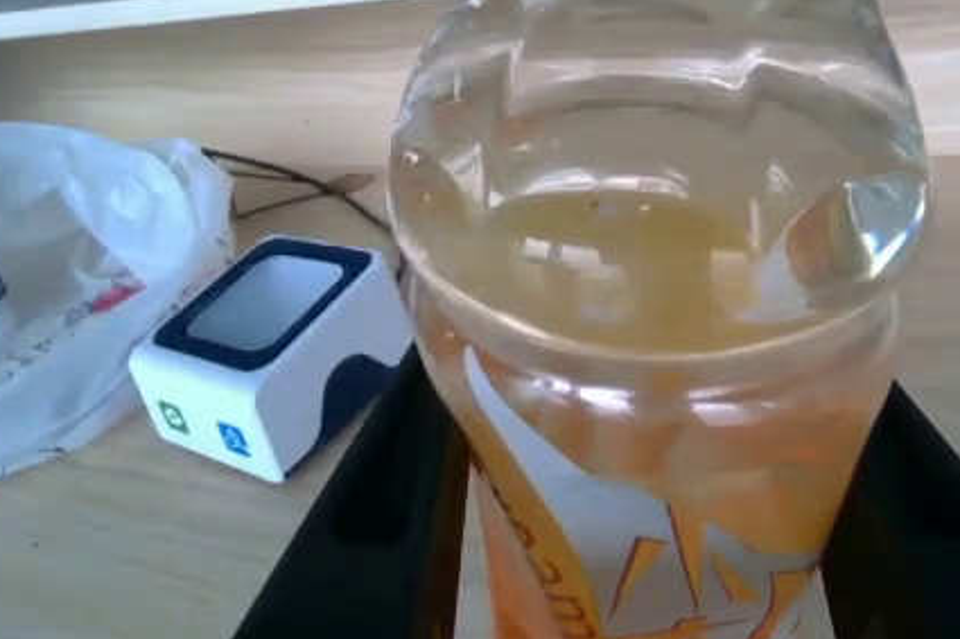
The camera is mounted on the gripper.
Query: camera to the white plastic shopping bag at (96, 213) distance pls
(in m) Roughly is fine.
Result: Approx. 0.54 m
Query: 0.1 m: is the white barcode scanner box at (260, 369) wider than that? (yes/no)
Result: Yes
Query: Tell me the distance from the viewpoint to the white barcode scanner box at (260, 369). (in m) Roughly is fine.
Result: Approx. 0.33 m
